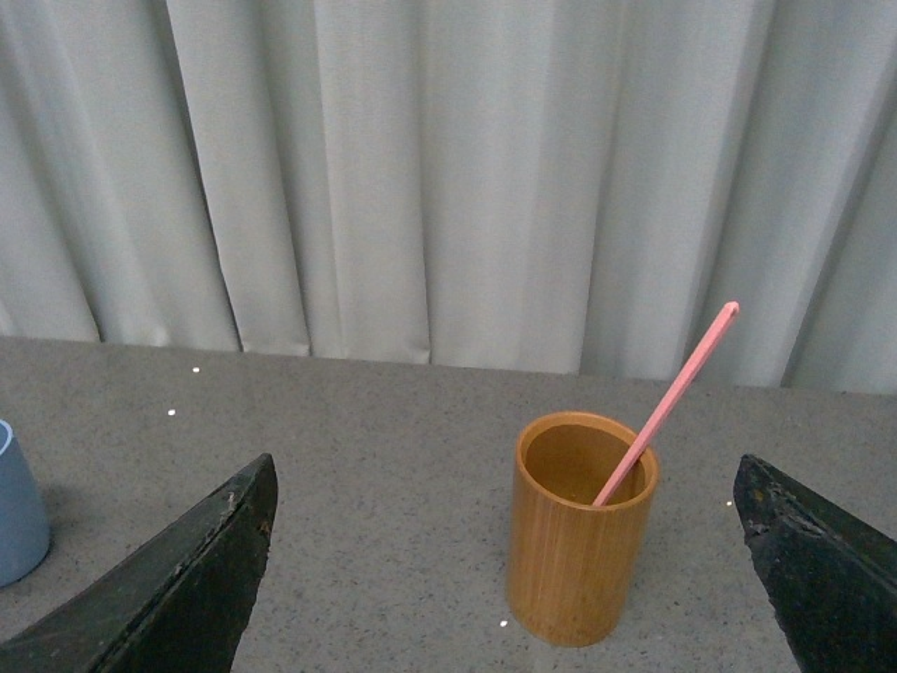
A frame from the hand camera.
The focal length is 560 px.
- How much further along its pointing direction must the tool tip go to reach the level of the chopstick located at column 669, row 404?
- ~0.179m.
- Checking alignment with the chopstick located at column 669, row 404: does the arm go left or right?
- Right.
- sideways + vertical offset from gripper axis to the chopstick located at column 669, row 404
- 0.115m to the right and 0.117m down.
